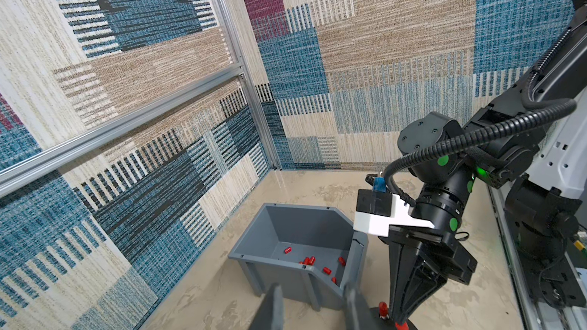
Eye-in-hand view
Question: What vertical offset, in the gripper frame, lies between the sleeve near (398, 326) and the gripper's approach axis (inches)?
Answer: Down: 9.2 inches.

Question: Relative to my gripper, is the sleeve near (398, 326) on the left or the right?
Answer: Right.

